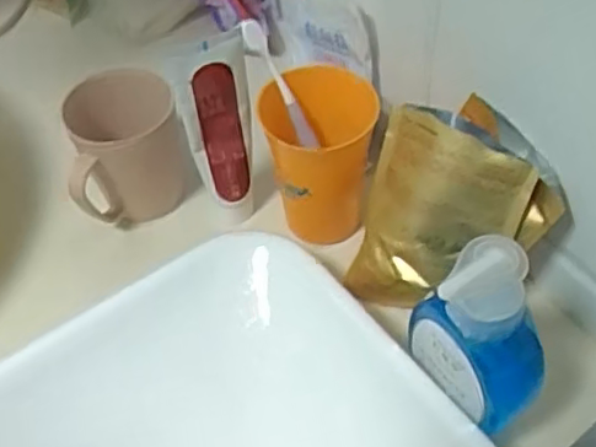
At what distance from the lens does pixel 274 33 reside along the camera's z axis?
2.471 feet

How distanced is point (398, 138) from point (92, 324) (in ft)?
0.798

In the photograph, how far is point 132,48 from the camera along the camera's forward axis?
2.615 ft

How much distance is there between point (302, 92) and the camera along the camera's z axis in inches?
22.59

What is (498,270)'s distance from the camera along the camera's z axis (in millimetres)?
396

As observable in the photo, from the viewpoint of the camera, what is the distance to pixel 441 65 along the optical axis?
62.7 cm

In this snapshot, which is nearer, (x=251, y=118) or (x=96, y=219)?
(x=251, y=118)

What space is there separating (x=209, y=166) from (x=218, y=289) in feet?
0.351

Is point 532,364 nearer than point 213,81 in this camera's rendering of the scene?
Yes

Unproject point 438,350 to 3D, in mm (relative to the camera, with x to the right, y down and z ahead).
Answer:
(85, 77, 468)

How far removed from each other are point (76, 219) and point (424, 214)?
11.83 inches

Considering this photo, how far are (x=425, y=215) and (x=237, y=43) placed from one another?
6.74 inches

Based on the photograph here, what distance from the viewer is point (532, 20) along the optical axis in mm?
615

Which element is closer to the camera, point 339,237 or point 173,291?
point 173,291

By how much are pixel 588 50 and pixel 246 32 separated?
0.286 metres

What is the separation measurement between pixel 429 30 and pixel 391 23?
0.032 metres

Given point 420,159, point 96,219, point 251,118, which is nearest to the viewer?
point 420,159

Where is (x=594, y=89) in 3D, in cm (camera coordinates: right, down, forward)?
(24.6, -11.2, 63.7)

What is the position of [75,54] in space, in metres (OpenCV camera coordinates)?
(-0.225, -0.171, 0.798)

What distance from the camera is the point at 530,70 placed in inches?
24.81

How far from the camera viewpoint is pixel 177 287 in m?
0.535

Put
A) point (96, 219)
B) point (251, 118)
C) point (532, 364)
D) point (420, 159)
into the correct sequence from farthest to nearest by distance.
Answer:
1. point (96, 219)
2. point (251, 118)
3. point (420, 159)
4. point (532, 364)

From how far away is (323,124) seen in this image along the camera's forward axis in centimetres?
58.5
